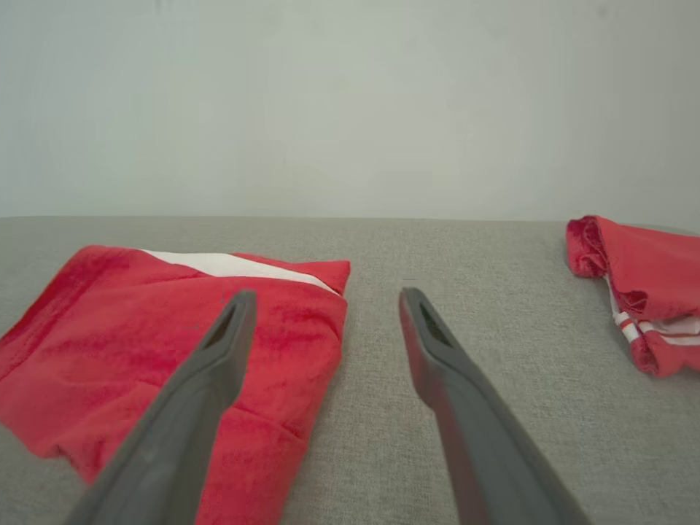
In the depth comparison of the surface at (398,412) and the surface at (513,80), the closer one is the surface at (398,412).
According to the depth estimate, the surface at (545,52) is 44.2 centimetres from the camera.
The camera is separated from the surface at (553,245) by 34.0 centimetres.
